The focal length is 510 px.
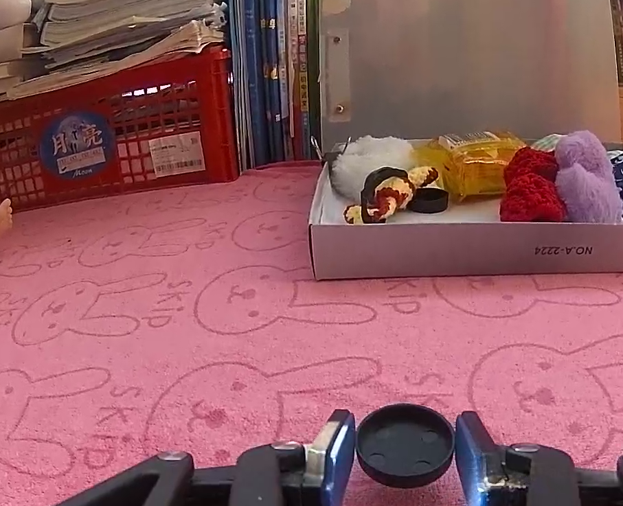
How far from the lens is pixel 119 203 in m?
0.522

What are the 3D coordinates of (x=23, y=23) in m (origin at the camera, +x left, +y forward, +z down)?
(0.339, 0.476, -0.264)

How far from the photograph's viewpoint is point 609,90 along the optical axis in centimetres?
46.1

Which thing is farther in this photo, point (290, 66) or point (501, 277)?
point (290, 66)

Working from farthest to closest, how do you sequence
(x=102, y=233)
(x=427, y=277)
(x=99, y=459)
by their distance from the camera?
(x=102, y=233) > (x=427, y=277) > (x=99, y=459)

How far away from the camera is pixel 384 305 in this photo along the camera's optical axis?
27.5 cm

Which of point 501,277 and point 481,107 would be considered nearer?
point 501,277

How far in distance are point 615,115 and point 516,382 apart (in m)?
0.402

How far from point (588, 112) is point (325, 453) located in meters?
0.501

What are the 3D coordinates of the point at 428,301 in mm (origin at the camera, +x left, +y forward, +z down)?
(-64, 274, 26)

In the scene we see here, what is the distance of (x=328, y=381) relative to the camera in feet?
0.729

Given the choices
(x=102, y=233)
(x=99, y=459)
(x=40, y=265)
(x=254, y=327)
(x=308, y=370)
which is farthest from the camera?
(x=102, y=233)

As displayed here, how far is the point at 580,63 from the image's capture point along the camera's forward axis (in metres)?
0.467

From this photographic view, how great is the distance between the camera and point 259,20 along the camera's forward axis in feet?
1.638

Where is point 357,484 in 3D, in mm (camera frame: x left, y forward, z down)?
(-14, 162, 79)

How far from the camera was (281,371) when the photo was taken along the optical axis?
0.762 feet

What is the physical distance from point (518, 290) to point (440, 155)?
0.534 ft

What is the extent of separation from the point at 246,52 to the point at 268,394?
0.398 metres

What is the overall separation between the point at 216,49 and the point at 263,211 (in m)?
0.189

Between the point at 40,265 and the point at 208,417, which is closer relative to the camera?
the point at 208,417

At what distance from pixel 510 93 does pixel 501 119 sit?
0.030m

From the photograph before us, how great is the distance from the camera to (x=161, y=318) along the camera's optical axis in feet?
0.944

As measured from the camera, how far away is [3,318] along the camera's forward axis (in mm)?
313
